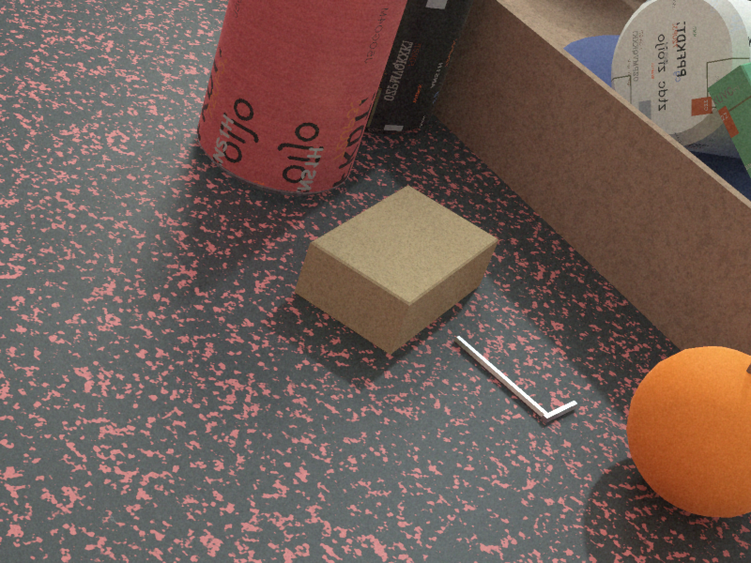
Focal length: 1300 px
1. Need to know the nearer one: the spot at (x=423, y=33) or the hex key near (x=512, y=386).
the hex key near (x=512, y=386)
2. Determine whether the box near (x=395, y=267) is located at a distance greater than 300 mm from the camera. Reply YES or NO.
YES
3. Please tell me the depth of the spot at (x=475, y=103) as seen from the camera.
around 665 mm
